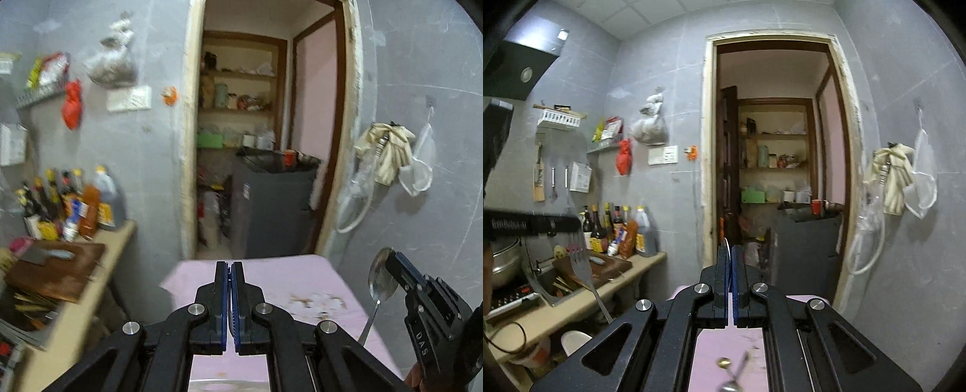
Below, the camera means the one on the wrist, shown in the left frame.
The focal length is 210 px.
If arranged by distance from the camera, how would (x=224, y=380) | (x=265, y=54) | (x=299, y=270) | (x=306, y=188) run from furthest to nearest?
(x=265, y=54) > (x=306, y=188) > (x=299, y=270) > (x=224, y=380)

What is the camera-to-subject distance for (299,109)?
5.630ft

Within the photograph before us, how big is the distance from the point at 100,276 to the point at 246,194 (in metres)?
1.030

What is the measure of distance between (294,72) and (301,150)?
78.7 cm

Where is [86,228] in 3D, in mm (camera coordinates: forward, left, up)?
(622, 584, -111)

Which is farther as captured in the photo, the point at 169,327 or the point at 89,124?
the point at 89,124

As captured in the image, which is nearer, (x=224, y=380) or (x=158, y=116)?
(x=224, y=380)

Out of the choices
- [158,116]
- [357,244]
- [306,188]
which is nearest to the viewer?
[158,116]

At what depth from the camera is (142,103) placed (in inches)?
25.71

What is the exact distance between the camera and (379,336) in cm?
36.2

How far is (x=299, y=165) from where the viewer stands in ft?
4.579

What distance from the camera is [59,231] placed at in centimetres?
57.5

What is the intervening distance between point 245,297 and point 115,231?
80.4 centimetres

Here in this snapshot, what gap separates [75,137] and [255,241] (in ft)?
3.953

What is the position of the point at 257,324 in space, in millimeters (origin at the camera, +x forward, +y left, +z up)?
(69, -7, -49)

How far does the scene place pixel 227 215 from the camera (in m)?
1.903

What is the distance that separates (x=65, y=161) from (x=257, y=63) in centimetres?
193.1

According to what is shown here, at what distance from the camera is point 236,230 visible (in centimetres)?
161.5

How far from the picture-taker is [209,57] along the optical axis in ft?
5.510

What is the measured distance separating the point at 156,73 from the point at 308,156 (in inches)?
41.79

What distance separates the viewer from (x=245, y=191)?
1.391 metres

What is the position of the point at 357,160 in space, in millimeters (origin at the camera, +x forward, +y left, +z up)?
(878, -549, 178)

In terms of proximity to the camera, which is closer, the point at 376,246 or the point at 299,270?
the point at 299,270
